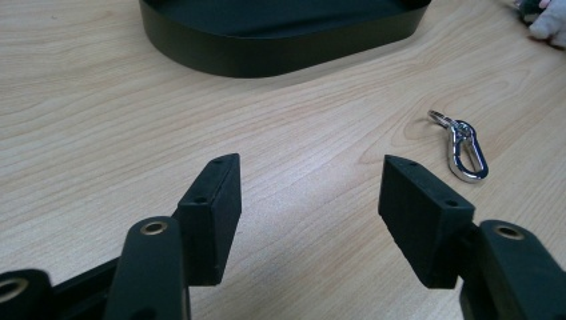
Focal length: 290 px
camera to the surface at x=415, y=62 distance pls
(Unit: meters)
0.264 m

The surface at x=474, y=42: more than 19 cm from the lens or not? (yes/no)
yes

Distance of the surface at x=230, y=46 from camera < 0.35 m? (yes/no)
yes

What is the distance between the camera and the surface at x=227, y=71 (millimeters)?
204 mm

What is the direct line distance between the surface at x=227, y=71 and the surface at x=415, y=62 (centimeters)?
17.5 cm

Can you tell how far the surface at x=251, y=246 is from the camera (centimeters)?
13.3 cm

